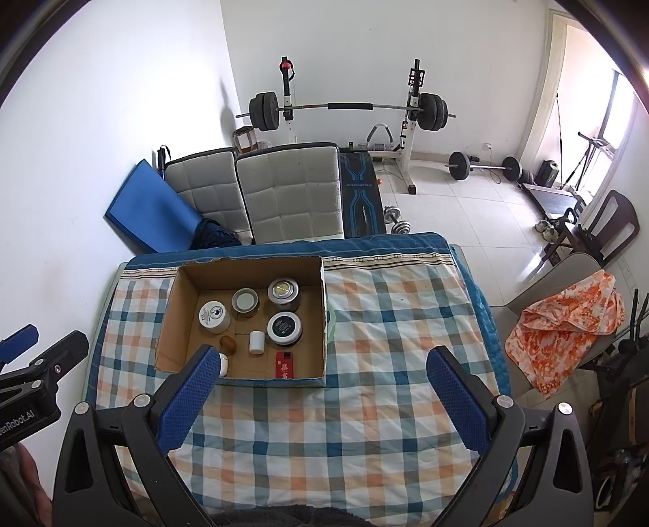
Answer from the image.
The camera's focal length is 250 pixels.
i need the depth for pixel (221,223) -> Its depth is about 111.6 cm.
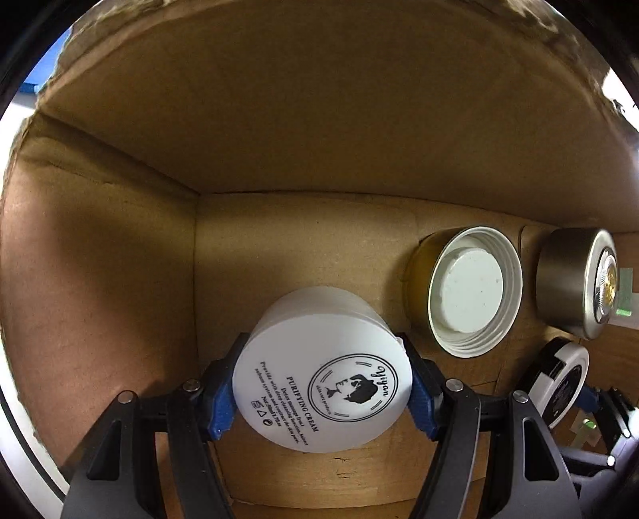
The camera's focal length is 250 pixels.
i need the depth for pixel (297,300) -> Its depth is about 10.1 cm.
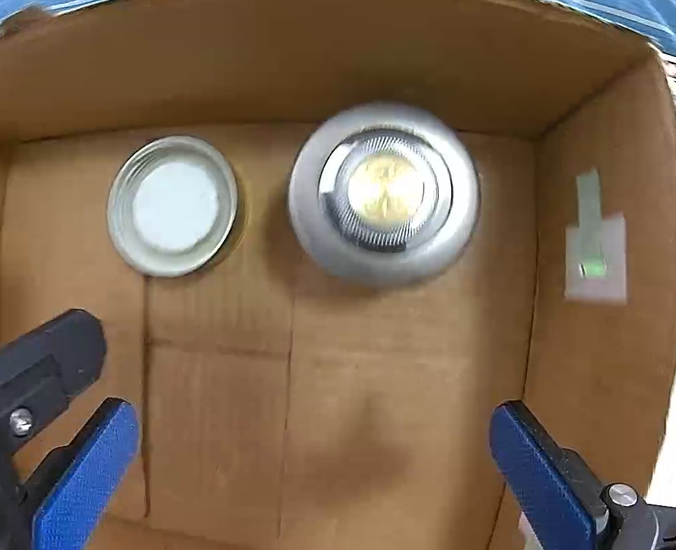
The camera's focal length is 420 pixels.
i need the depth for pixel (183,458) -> Its depth is about 20.2 cm.
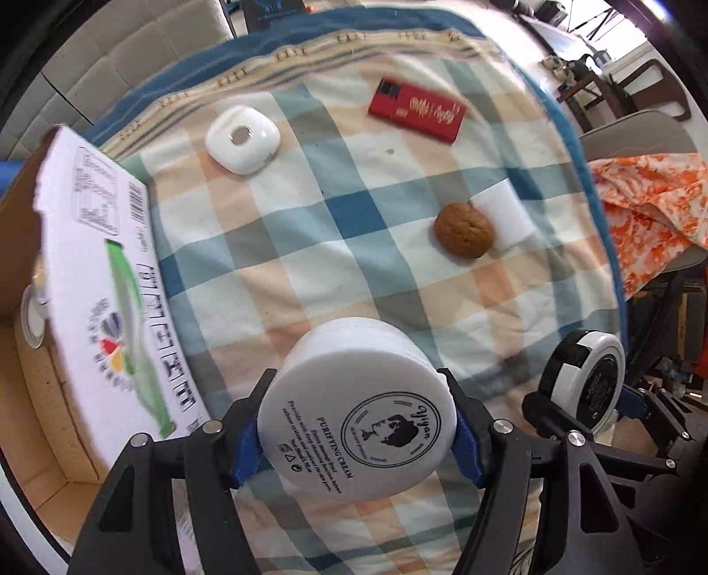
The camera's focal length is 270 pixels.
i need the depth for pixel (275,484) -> Its depth is about 16.8 cm.
